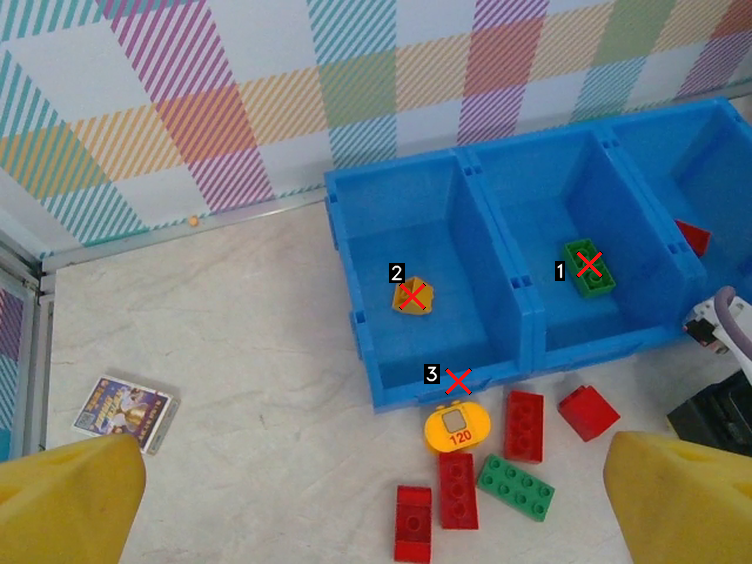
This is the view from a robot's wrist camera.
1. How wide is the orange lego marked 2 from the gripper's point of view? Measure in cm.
4.5 cm
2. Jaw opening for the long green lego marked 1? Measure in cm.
3.9 cm
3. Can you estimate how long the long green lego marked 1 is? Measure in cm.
7.0 cm
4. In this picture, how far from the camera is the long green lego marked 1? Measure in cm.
52.5 cm
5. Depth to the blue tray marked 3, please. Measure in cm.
43.2 cm
